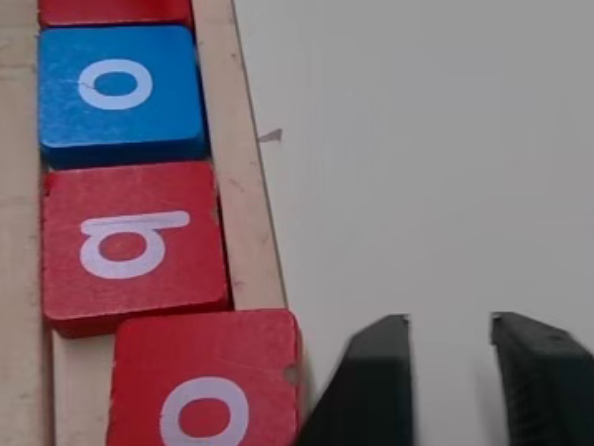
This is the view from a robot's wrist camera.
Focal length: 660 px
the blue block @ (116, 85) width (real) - 3.2 centimetres
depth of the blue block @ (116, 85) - 13.7 centimetres
